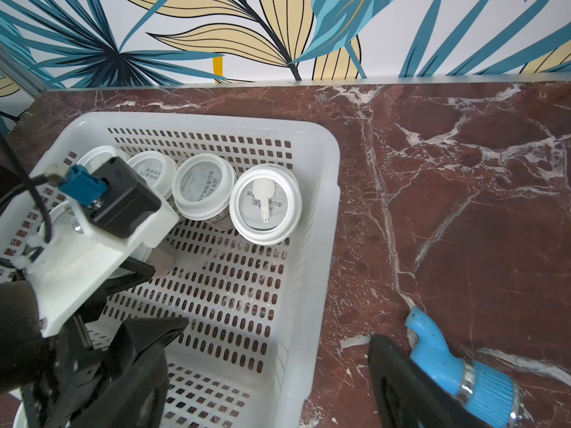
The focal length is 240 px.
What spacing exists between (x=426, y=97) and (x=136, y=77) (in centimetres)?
55.0

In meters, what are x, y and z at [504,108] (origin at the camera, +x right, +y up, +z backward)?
(0.283, 0.128, -0.332)

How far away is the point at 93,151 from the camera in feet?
0.961

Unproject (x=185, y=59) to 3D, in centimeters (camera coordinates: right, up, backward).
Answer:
(-19.1, 27.2, -43.6)

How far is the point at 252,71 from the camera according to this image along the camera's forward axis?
0.437 metres

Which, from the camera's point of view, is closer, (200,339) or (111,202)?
(111,202)

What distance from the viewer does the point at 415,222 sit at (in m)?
0.290

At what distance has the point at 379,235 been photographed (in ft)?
0.948

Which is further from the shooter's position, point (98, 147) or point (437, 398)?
point (98, 147)

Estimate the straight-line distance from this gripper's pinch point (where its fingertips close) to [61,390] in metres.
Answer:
0.123

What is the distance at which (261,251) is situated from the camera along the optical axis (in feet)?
0.979

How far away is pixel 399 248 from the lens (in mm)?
281

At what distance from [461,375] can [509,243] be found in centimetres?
14.4

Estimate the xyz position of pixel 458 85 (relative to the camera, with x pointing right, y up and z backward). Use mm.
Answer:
(242, 169, -357)

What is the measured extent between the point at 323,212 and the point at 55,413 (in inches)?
7.88

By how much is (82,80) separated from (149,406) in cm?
71.1

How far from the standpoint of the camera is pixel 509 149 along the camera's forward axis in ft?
1.013

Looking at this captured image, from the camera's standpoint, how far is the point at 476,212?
0.937 ft

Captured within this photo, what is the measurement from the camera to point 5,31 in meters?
0.444

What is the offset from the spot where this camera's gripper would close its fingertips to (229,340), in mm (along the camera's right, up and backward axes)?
(-56, -80, -167)

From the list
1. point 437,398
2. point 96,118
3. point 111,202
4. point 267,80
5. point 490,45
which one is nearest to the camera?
point 437,398

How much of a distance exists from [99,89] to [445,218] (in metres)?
0.691

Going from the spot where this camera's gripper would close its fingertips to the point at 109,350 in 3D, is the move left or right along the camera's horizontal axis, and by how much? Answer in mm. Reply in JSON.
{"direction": "left", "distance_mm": 107}

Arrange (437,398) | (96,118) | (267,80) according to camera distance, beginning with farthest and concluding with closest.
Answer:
(267,80)
(96,118)
(437,398)

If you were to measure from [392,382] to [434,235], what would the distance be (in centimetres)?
24.0

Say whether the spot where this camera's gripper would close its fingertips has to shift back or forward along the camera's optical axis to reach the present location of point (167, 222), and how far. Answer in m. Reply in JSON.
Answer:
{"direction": "forward", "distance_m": 0.054}

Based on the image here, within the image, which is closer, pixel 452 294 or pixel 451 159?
pixel 452 294
